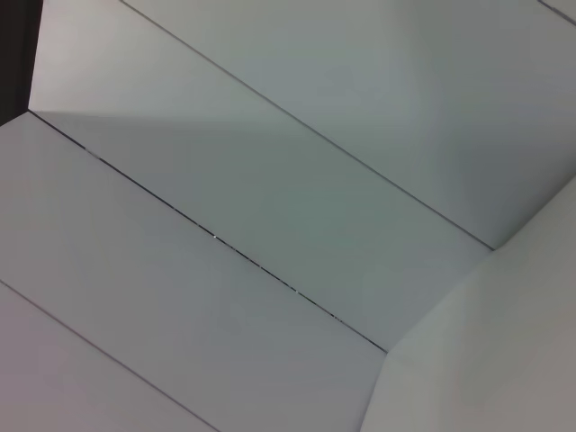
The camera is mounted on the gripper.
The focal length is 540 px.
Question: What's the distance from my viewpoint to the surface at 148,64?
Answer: 108.8 centimeters

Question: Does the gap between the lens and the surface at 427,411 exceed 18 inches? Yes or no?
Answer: Yes

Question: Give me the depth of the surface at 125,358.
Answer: 104.8 centimeters

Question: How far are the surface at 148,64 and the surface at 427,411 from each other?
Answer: 82.2 centimeters

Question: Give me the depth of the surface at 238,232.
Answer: 125.1 centimeters

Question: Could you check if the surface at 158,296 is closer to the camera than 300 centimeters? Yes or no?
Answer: Yes

